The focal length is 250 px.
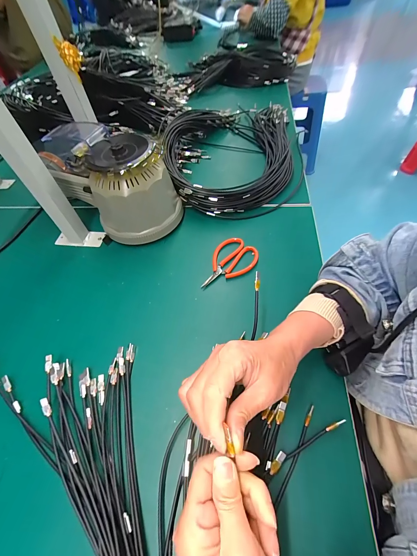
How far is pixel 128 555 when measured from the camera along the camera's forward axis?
234mm

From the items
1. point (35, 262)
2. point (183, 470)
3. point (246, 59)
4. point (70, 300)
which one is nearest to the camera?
point (183, 470)

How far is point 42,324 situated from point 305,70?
5.685ft

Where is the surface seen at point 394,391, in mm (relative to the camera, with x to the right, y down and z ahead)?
(179, 110, 239)

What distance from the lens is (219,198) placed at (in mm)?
470

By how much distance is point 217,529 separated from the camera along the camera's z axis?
16.5cm

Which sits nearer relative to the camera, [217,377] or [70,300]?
[217,377]

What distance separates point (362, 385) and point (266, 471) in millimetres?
158

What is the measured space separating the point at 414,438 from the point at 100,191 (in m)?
0.488

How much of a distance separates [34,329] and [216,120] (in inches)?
26.41

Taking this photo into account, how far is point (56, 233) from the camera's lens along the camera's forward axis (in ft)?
1.668

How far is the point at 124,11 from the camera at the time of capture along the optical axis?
5.475 feet

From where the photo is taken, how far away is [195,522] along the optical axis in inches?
6.39

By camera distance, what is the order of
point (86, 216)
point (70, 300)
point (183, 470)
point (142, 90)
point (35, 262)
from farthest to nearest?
point (142, 90) → point (86, 216) → point (35, 262) → point (70, 300) → point (183, 470)

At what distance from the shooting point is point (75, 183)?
45.4cm

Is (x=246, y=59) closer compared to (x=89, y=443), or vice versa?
(x=89, y=443)

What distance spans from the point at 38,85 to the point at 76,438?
92.3cm

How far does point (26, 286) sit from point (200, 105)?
79.6 cm

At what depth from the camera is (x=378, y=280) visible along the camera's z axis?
0.293 metres

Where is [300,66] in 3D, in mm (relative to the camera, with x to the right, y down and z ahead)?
(473, -1083, 1274)

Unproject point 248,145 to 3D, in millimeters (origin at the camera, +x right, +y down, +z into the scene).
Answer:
(106, -348, 650)

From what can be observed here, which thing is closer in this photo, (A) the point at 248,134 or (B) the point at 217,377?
(B) the point at 217,377

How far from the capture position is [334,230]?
2.000 meters
